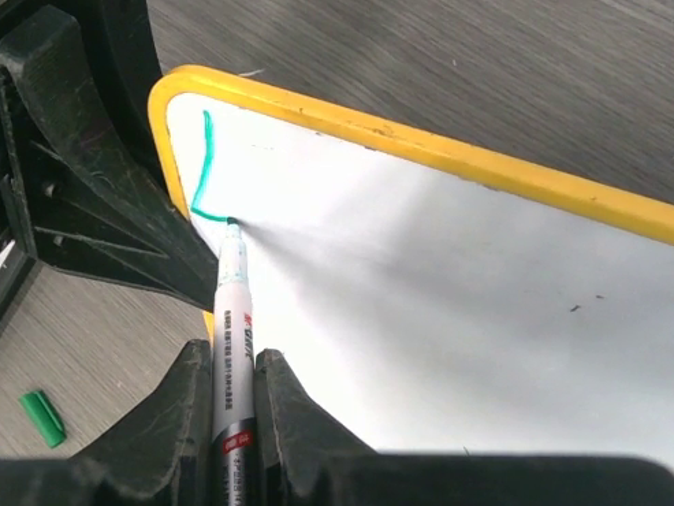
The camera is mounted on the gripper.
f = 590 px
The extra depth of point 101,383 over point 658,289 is 22.7 cm.
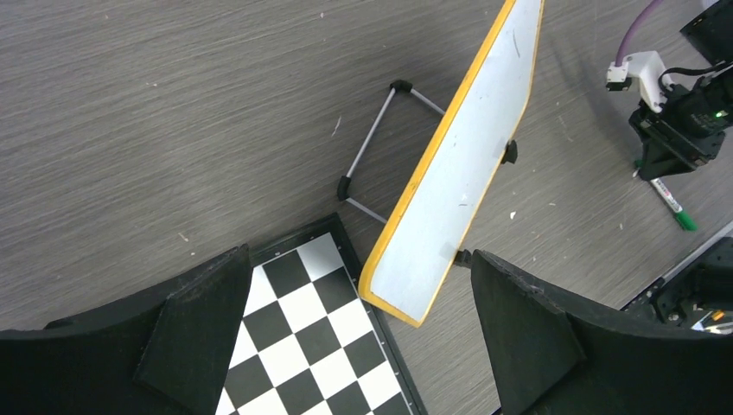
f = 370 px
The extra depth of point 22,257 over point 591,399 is 23.4 cm.
